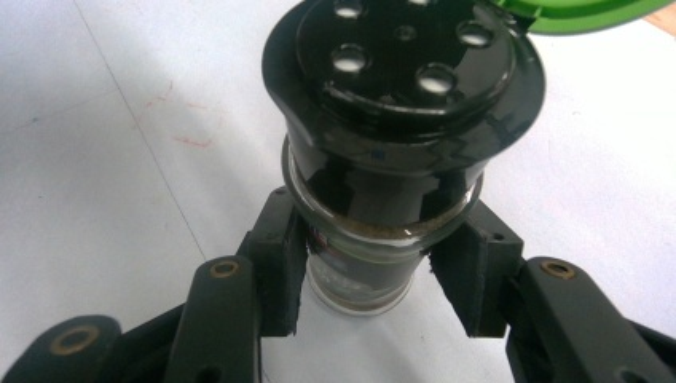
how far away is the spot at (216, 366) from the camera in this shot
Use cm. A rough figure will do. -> 4
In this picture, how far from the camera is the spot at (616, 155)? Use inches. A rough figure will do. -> 7
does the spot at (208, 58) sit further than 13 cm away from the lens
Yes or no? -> yes
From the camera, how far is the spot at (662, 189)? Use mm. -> 158
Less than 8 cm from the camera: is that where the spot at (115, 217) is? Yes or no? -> no
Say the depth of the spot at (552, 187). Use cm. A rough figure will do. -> 16
